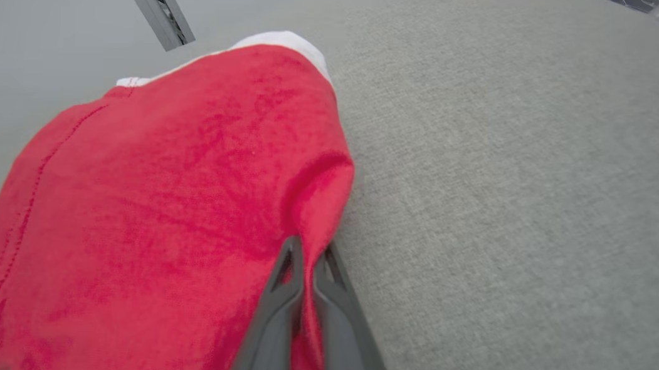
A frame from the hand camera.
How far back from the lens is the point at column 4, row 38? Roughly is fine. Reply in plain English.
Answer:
The depth of the point at column 4, row 38 is 514 millimetres.
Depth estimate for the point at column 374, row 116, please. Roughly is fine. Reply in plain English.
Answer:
In camera coordinates, the point at column 374, row 116 has a depth of 185 millimetres.
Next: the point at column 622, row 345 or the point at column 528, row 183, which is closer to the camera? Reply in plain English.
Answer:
Measured from the camera, the closer of the point at column 622, row 345 and the point at column 528, row 183 is the point at column 622, row 345.
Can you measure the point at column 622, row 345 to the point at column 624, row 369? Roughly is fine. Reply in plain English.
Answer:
Measured point to point, the point at column 622, row 345 and the point at column 624, row 369 are 7 millimetres apart.
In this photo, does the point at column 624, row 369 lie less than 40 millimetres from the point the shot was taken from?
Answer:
no
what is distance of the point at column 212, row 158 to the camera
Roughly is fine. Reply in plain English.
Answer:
From where the picture was taken, the point at column 212, row 158 is about 119 millimetres away.
